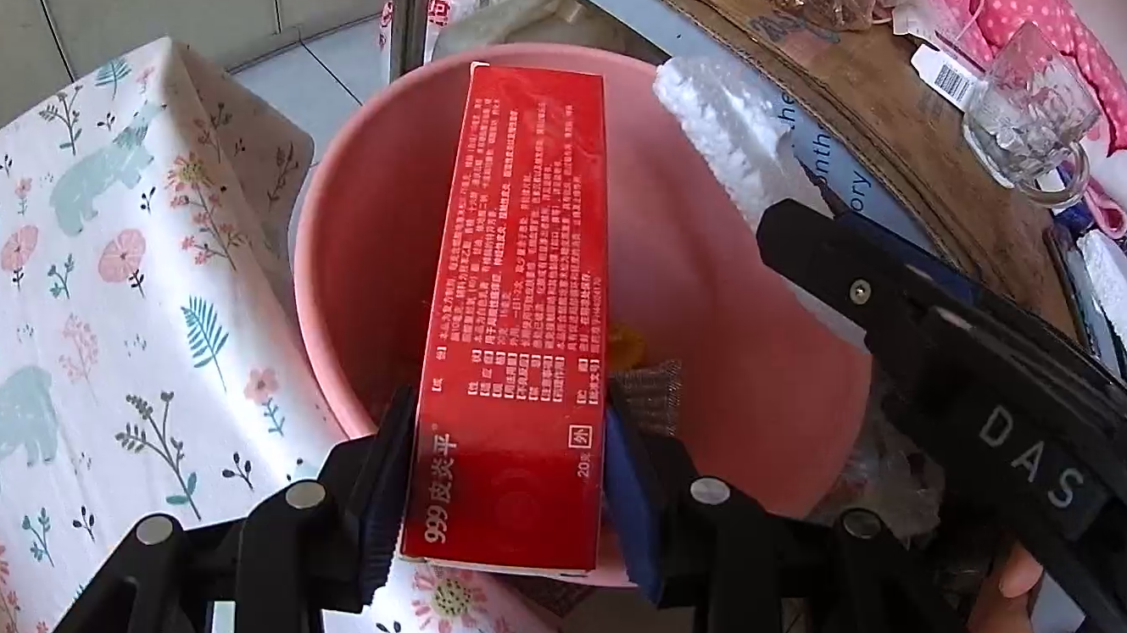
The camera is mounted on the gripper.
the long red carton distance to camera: 4.7 inches
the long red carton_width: 1.6 inches
